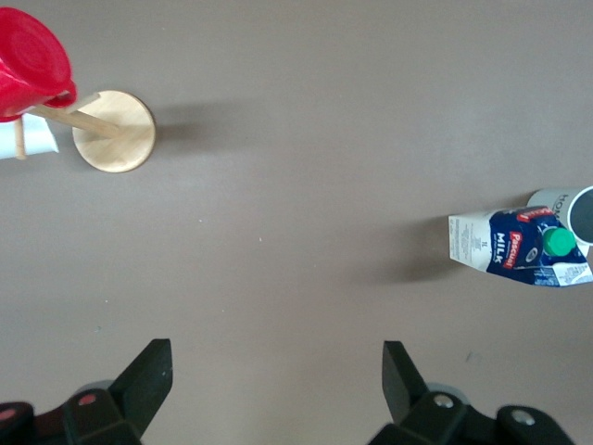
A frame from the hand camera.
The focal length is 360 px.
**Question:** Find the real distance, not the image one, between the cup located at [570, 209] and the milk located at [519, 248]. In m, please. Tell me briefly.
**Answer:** Close to 0.14 meters.

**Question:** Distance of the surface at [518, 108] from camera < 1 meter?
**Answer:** Yep.

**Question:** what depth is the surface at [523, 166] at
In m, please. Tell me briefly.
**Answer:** Close to 0.58 meters.

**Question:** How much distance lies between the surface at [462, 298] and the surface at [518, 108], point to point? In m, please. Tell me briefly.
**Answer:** About 0.32 meters apart.

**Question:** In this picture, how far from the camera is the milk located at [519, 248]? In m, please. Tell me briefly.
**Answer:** Depth: 0.42 meters.

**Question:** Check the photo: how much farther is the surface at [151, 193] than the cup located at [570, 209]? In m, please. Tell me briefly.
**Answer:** Around 0.09 meters, I think.

